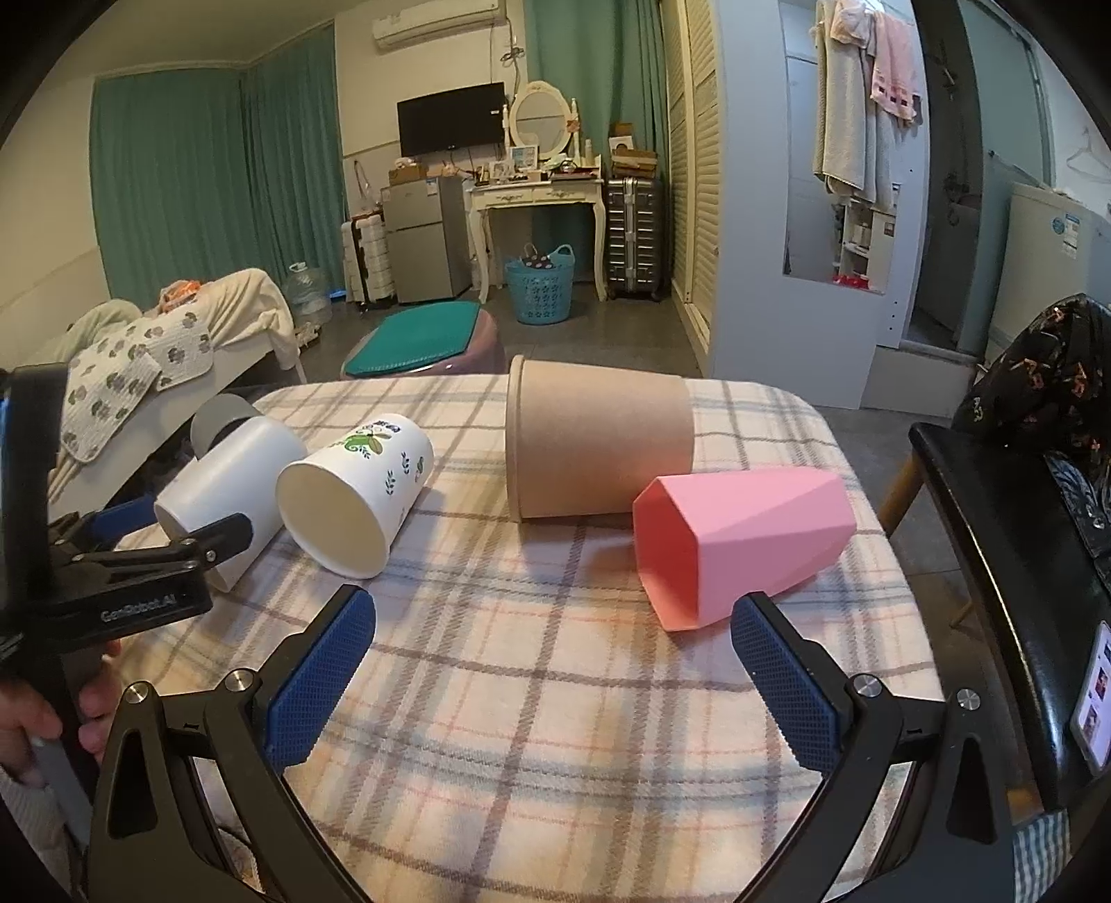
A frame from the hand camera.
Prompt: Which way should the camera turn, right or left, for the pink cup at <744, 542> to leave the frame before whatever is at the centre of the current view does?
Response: Left.

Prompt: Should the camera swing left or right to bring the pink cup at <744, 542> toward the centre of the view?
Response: Right.

